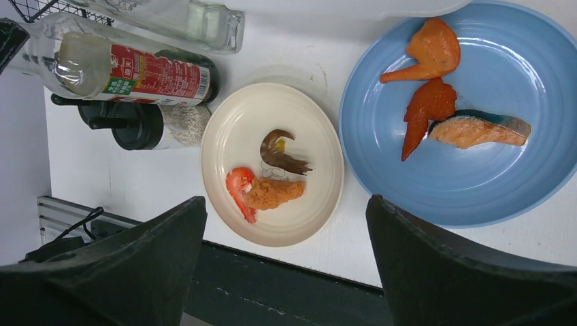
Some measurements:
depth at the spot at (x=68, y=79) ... 22.0 cm
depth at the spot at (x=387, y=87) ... 30.0 cm
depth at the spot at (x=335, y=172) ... 33.0 cm
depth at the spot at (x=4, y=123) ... 59.5 cm
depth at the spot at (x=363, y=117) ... 30.9 cm
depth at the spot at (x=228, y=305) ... 43.9 cm
